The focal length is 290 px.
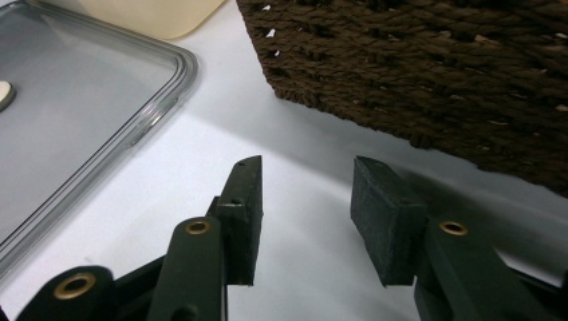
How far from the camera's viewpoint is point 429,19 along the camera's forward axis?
8.6 cm

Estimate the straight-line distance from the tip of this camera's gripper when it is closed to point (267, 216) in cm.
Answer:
2.9

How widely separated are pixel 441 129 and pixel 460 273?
7.6 cm

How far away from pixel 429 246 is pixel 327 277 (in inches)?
2.12

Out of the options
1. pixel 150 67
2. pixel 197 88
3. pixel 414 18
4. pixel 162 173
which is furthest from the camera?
pixel 150 67

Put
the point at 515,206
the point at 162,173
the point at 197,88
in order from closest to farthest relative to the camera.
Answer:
the point at 515,206 < the point at 162,173 < the point at 197,88

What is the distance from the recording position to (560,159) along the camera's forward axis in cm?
9.7

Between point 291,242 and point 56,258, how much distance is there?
113 mm

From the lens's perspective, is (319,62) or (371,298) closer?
(371,298)

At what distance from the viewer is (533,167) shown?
0.343ft

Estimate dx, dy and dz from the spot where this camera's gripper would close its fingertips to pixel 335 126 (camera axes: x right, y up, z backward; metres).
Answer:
(0.018, 0.024, -0.035)

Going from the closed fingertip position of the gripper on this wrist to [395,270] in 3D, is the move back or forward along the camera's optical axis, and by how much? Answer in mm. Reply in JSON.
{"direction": "back", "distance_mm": 38}

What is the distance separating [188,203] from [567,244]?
150 mm

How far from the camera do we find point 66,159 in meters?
0.17

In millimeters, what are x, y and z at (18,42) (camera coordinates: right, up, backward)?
(-248, 111, -271)

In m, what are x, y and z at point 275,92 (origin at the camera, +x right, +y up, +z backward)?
(-0.004, 0.038, -0.163)

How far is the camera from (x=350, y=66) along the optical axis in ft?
0.39

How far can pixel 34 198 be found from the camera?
0.16 m

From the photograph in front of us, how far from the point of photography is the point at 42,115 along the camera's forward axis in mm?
202

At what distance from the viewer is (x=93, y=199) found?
0.15 metres

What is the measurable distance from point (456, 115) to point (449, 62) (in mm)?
22

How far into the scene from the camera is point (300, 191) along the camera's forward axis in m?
0.13

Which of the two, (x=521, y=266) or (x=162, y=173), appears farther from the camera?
(x=162, y=173)

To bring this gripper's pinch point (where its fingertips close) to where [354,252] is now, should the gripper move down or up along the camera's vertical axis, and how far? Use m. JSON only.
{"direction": "down", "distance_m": 0.029}

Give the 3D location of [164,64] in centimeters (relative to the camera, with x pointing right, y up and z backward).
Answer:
(-8.4, 6.7, -20.4)

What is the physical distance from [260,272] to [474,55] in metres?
0.11

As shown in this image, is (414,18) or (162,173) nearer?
(414,18)
